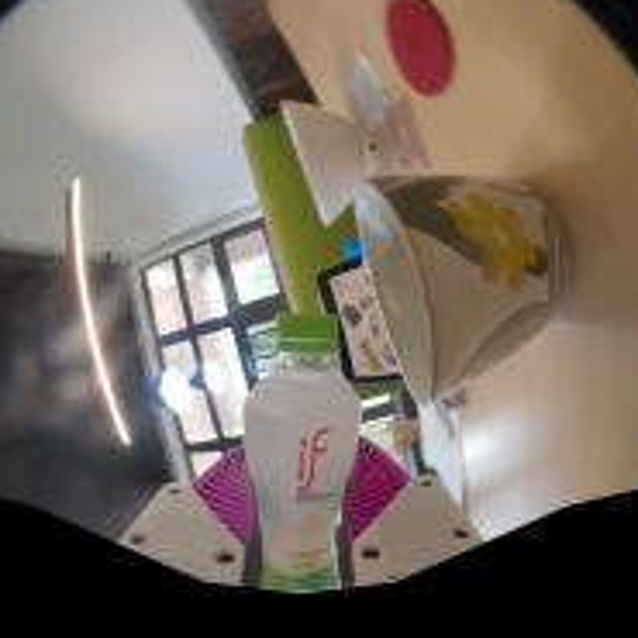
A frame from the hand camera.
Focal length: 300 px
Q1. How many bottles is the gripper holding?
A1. The gripper is holding one bottle.

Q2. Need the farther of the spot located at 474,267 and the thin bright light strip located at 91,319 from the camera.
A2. the thin bright light strip

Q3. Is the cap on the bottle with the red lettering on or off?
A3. The cap is on, so the bottle is closed.

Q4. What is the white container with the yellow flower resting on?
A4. A light tan tabletop

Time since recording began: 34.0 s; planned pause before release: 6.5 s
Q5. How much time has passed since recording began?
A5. 34.0 s have passed since recording began.

